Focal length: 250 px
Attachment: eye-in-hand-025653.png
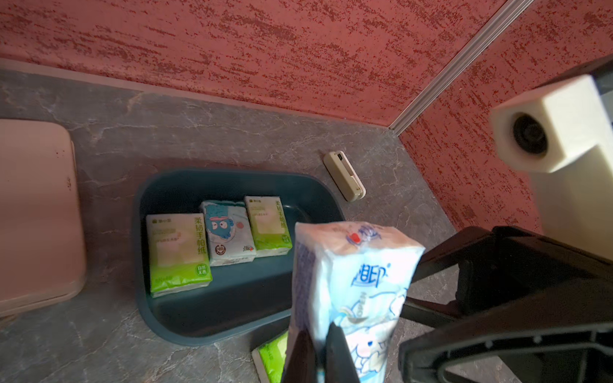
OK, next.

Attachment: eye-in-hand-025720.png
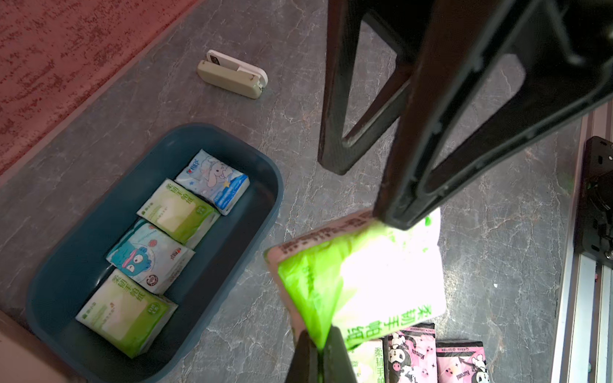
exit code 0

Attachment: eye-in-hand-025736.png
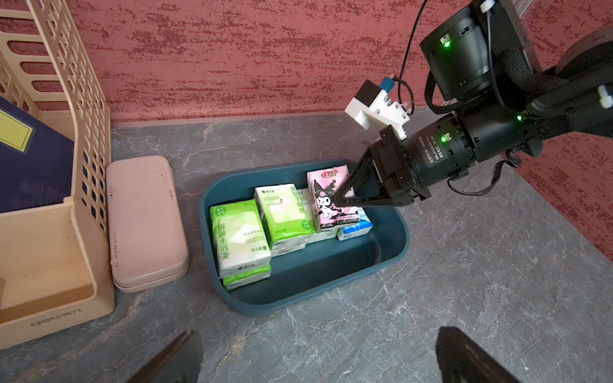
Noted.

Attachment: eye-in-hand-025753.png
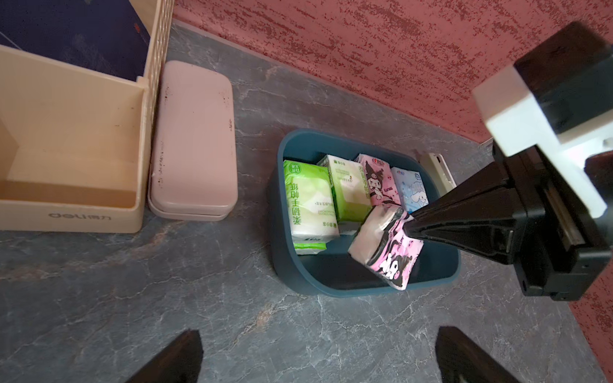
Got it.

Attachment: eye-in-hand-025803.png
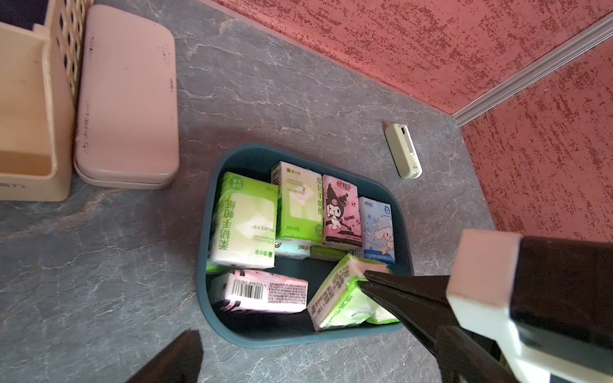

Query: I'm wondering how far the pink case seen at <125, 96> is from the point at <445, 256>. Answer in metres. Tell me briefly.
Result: Roughly 0.526 m in a straight line.
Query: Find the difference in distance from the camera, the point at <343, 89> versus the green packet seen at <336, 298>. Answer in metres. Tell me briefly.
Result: It's 0.262 m deeper.
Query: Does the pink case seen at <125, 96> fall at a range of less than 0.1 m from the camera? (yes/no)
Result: No
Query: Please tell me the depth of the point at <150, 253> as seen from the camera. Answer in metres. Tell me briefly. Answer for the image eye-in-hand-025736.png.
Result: I'd say 0.271 m.
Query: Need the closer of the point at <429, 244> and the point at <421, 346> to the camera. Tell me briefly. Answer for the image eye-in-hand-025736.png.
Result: The point at <421, 346> is closest.
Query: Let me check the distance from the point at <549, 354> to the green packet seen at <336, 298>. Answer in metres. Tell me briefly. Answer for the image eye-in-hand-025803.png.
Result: About 0.142 m, straight-line.
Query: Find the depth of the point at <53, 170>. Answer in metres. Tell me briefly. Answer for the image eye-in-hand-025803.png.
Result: Depth: 0.169 m.
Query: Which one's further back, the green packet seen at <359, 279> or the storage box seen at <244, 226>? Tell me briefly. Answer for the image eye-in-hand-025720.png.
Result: The storage box is the farther one.
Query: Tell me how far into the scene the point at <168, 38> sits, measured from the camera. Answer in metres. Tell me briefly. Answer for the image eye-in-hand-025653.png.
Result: 0.375 m.
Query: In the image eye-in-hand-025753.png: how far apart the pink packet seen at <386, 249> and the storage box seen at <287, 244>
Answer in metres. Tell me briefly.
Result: About 0.079 m apart.
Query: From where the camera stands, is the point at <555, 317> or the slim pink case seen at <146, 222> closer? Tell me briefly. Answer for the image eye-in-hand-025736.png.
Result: I'd say the slim pink case seen at <146, 222>.
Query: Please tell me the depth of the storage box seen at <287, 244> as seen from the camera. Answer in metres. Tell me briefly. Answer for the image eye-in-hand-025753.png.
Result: It's about 0.197 m away.
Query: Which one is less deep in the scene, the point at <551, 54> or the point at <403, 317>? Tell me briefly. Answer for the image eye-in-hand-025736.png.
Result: The point at <403, 317> is closest.
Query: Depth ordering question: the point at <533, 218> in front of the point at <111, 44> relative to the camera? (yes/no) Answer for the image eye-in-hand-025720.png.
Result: Yes
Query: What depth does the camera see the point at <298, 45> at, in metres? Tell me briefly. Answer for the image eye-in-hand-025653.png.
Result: Depth: 0.465 m.
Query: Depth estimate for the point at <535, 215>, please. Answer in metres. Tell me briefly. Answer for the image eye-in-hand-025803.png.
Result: The depth is 0.612 m.
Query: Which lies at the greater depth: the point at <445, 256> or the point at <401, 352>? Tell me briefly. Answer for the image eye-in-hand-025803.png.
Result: That's the point at <445, 256>.
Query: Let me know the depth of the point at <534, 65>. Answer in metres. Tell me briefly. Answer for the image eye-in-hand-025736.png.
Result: Looks like 0.192 m.
